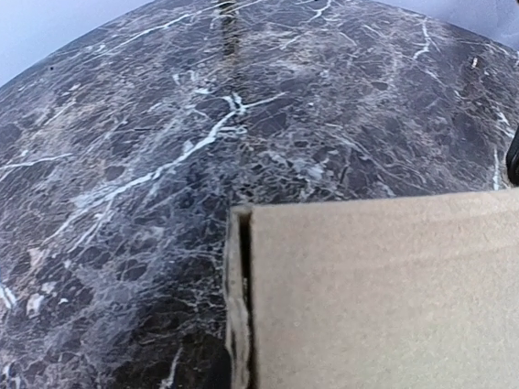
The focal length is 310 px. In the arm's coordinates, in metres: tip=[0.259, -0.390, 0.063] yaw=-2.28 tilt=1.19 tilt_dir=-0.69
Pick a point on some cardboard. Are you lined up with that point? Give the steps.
Cardboard: pixel (405, 293)
Where the gripper would land, going straight down: (256, 361)
Offset right in the image ≈ 0.080 m
Offset up in the image ≈ 0.028 m
Image right, in the arm's axes = (cos(yaw), sin(yaw)) = (cos(-2.28), sin(-2.28)) = (-0.651, -0.759)
Image up, in the arm's axes = (-sin(yaw), cos(yaw)) = (0.759, -0.651)
Move = offset right × image right + offset up × image up = 0.080 × (-0.651, -0.759) + 0.028 × (0.759, -0.651) = (-0.031, -0.079) m
Target = tip + move = (0.259, -0.390) + (-0.031, -0.079) = (0.228, -0.469) m
Distance to move = √((-0.031)² + (-0.079)²) = 0.085 m
Lined up (within 0.02 m)? 0.085 ≥ 0.02, so no
